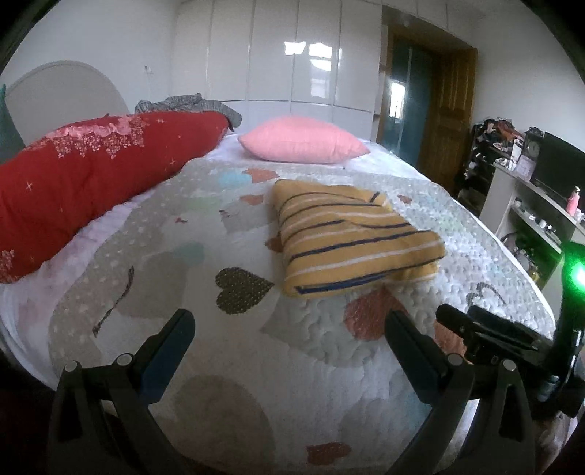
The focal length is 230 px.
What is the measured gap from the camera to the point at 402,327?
0.281 ft

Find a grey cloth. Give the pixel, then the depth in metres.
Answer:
(187,106), 0.943 metres

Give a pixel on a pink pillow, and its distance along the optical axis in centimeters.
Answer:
(304,144), 64.7 centimeters

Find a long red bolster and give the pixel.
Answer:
(91,175)

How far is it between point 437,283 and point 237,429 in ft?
1.035

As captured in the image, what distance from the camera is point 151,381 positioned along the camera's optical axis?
5.9cm

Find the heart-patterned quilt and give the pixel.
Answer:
[227, 358]

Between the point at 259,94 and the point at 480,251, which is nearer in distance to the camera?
the point at 480,251

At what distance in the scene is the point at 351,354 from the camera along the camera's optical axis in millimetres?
191

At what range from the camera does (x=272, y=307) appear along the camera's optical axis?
23.8cm

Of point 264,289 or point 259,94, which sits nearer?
point 264,289

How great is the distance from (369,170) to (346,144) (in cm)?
13.6

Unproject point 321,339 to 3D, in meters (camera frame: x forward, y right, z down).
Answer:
(0.206, 0.032, 0.093)

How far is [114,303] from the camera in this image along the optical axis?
0.672ft

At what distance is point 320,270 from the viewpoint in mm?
230

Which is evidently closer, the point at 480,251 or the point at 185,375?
the point at 185,375

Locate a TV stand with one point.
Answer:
(541, 216)

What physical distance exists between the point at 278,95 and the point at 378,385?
227.4cm

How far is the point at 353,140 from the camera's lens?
2.127 ft

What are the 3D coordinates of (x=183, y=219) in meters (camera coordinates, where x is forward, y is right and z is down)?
(0.382, -0.195, -0.048)

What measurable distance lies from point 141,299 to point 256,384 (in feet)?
0.553

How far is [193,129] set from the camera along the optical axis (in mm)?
639
